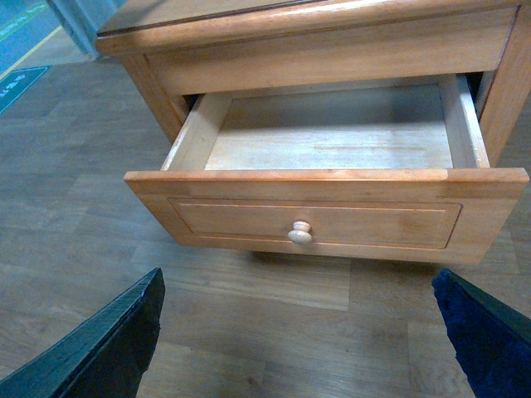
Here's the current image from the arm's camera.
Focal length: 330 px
Is the drawer @ column 399, row 186 less than 160 millimeters from the gripper's fingertips?
nope

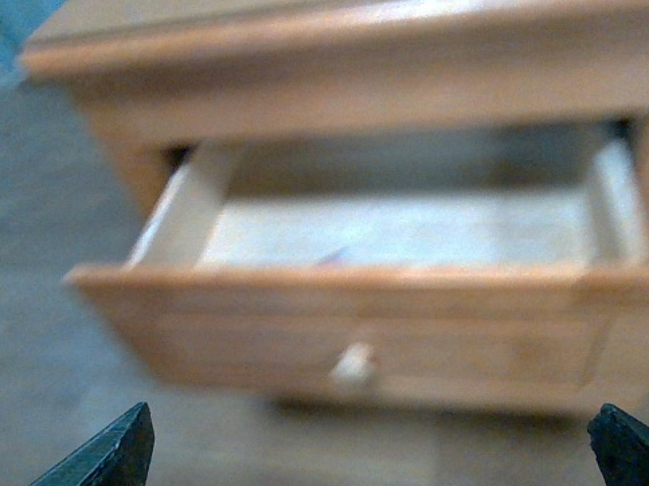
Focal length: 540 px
Is the drawer @ column 452, row 283 less than 500 millimeters from the gripper's fingertips?
yep

